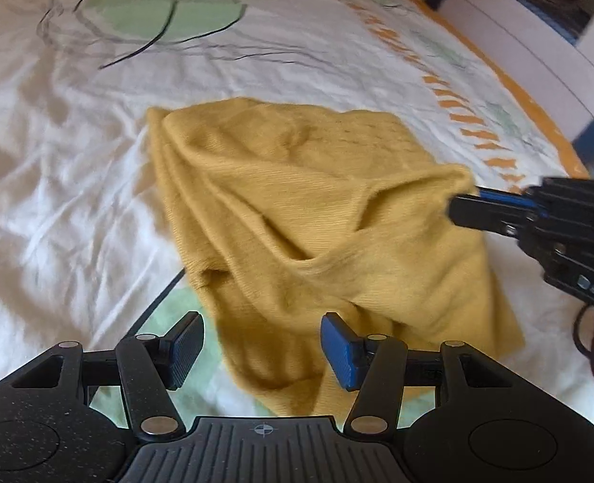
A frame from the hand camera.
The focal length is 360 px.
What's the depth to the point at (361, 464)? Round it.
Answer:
In camera coordinates, the point at (361, 464) has a depth of 5 centimetres.
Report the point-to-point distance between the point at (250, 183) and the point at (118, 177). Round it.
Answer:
From the point at (250, 183) to the point at (118, 177) it is 8 centimetres.
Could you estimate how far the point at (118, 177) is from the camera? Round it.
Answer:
Looking through the camera, the point at (118, 177) is about 20 centimetres away.
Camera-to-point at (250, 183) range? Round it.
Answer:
The point at (250, 183) has a depth from the camera of 19 centimetres.
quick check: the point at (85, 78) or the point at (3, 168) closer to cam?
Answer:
From the camera's viewpoint, the closer of the point at (85, 78) and the point at (3, 168) is the point at (3, 168).
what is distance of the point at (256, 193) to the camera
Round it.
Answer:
The point at (256, 193) lies at roughly 19 centimetres from the camera.
